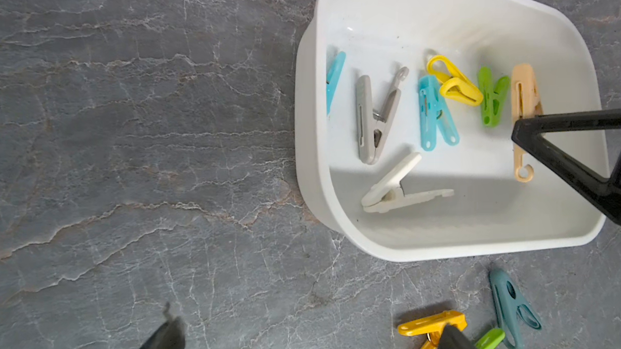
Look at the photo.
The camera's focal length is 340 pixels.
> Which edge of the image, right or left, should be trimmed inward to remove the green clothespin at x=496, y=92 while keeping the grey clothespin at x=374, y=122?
right
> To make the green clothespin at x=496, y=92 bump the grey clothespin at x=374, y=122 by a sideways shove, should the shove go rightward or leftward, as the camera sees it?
leftward
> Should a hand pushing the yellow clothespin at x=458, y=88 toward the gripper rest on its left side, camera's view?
no
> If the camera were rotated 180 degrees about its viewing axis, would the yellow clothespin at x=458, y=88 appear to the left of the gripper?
yes
